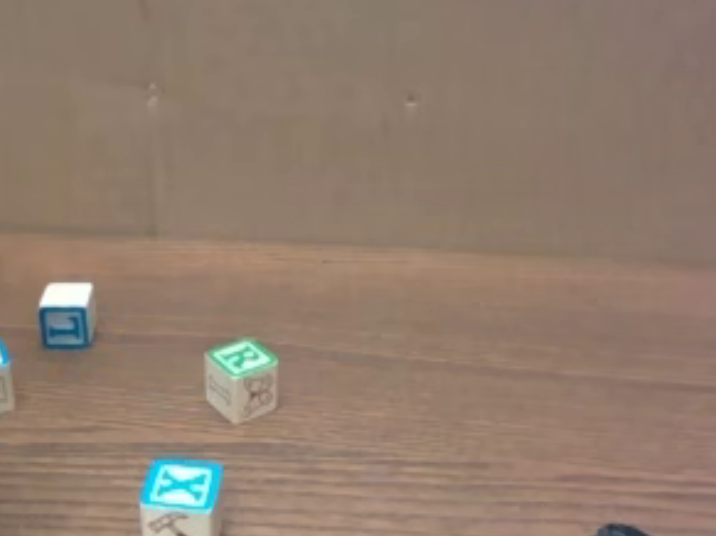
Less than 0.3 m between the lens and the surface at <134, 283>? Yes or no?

no

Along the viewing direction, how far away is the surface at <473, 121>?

59.5 cm

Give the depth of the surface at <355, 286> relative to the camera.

57.1 cm

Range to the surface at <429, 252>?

63.7 cm

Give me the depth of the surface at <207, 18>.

56.2 cm

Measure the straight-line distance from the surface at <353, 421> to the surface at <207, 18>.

31.0 cm

